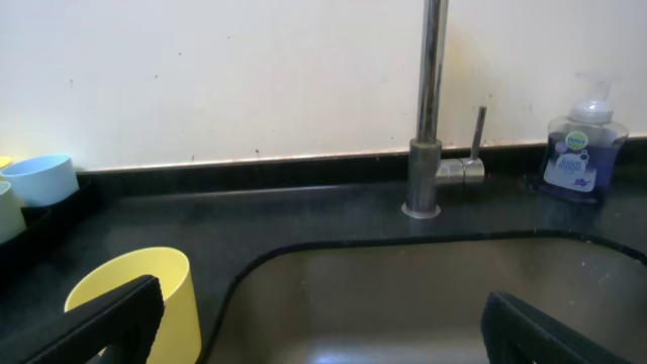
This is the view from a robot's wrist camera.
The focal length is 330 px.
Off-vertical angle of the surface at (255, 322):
46°
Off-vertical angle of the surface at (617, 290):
68°
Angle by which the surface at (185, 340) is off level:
82°
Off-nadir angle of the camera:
63°
